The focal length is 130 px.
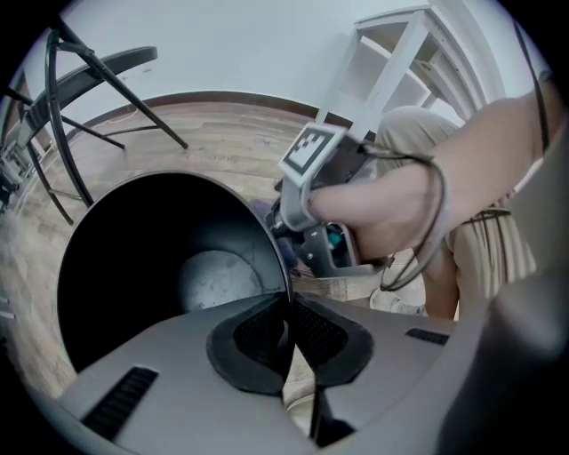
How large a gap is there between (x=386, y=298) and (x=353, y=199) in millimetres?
470

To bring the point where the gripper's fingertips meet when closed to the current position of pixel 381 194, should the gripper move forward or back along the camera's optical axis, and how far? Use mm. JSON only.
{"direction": "back", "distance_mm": 27}

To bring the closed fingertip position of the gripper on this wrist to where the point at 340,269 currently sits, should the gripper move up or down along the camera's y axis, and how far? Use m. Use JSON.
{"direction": "up", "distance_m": 0.020}

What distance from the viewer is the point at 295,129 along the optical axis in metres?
0.69

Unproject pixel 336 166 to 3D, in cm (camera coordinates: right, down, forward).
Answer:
(5.4, -6.5, 12.9)

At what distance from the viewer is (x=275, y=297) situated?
0.10m

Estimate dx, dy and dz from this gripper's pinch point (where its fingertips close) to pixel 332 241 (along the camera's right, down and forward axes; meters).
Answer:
(0.034, -0.041, 0.006)

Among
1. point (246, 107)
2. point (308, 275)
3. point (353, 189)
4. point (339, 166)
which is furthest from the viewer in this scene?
point (246, 107)

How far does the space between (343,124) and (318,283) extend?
1188 millimetres

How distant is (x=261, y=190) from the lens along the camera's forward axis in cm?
43.0

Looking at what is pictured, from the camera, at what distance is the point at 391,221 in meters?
0.08

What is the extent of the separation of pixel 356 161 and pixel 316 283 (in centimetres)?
30.3

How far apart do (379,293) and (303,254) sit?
1.354 feet

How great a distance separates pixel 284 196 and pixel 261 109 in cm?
101.5

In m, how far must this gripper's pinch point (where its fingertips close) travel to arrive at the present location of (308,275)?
0.25

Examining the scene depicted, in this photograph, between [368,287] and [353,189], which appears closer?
[353,189]

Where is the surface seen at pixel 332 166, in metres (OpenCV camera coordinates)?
(0.048, -0.063, 0.127)

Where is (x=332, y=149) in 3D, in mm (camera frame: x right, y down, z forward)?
(40, -66, 100)

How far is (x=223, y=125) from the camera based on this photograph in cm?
56.7

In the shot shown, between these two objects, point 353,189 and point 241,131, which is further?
point 241,131

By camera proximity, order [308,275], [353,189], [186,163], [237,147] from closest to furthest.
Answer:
[353,189] → [308,275] → [186,163] → [237,147]

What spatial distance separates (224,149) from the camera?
1.583 ft

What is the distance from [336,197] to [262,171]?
0.43 m

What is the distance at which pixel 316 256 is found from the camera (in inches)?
4.74

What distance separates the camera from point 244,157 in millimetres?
483

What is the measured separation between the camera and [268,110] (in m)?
0.76

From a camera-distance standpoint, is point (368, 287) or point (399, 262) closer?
point (368, 287)
